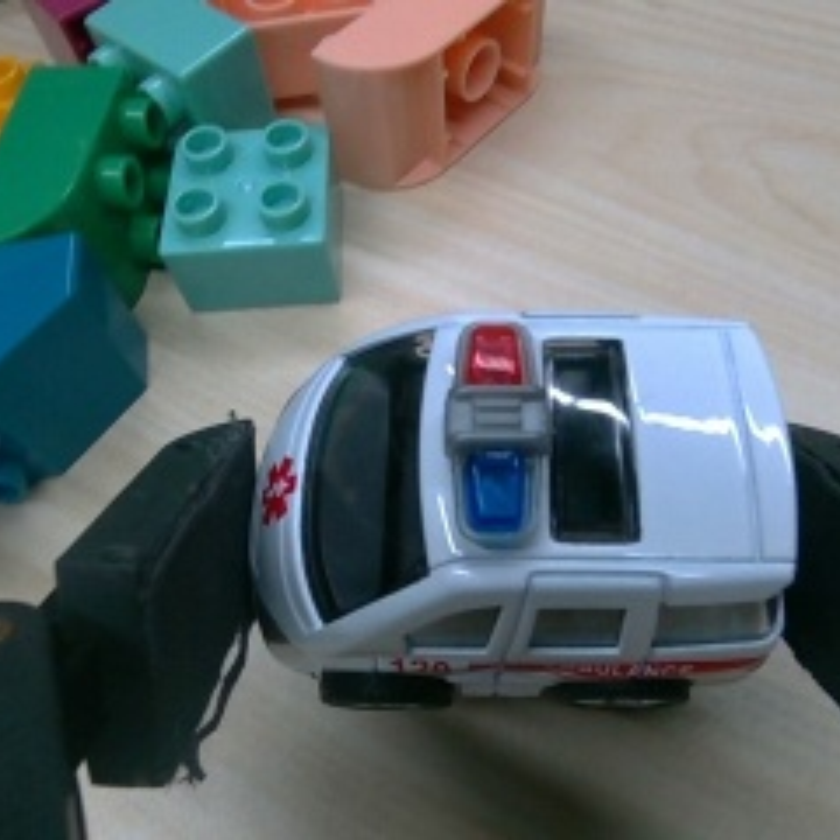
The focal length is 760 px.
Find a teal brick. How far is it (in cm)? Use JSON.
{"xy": [250, 232], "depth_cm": 14.1}
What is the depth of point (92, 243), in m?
0.141
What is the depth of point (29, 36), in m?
0.204
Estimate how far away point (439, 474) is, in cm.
7.7
